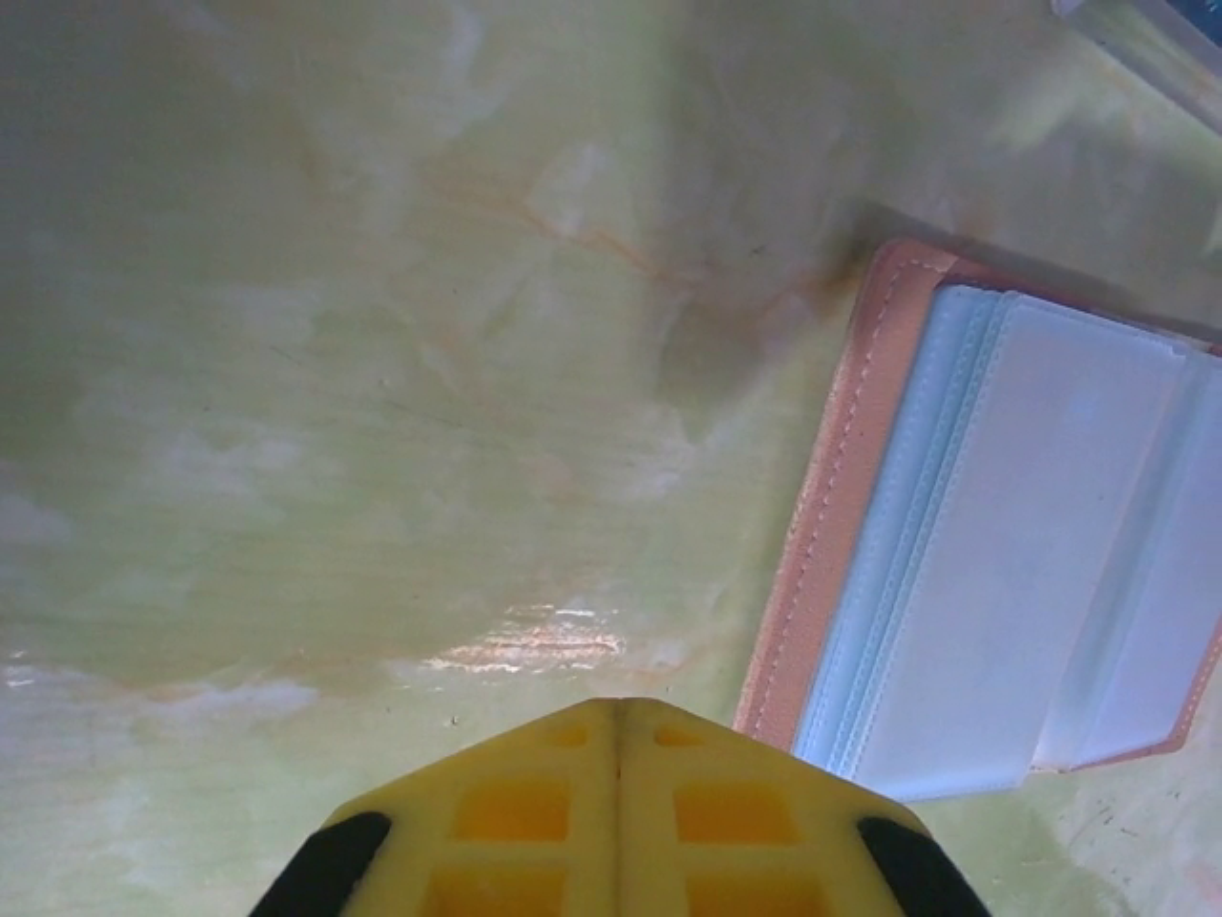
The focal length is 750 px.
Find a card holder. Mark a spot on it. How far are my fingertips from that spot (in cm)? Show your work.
Where the fingertips would meet: at (619, 692), depth ≈ 9.5 cm
Card holder: at (961, 650), depth ≈ 13.8 cm
Ahead = object depth - fingertip depth = 13.8 - 9.5 = 4.3 cm
Right of the fingertips ≈ 6.4 cm
Down from the fingertips ≈ 0.6 cm
Straight-line distance = √(ahead² + right² + down²) = √(4.3² + 6.4² + 0.6²) = 7.7 cm
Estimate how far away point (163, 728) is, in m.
0.090
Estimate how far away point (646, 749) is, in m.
0.076
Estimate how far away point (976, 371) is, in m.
0.119
